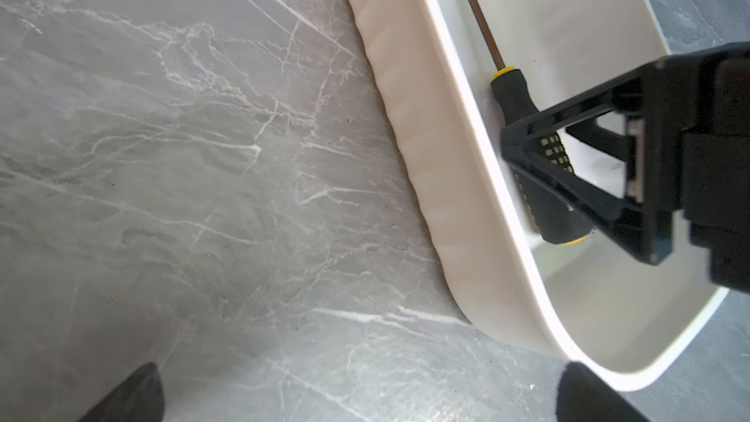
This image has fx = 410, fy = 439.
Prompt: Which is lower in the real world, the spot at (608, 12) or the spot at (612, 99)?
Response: The spot at (608, 12)

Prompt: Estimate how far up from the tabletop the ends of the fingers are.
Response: 74 mm

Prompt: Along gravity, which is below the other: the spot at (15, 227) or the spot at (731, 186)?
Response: The spot at (15, 227)

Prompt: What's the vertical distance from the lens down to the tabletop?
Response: 167 mm

